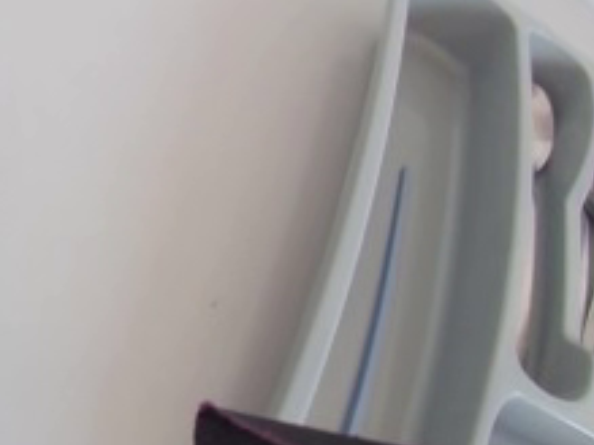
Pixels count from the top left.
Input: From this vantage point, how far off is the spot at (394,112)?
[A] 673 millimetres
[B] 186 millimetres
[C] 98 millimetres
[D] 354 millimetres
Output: D
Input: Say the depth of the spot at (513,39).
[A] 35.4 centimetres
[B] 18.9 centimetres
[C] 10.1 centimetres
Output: A
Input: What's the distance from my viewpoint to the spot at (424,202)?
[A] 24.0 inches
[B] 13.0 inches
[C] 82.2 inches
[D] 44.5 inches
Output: B
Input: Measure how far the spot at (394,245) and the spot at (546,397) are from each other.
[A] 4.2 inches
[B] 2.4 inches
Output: A
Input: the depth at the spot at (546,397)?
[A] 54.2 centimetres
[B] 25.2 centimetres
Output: B
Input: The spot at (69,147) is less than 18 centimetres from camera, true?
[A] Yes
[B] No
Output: B
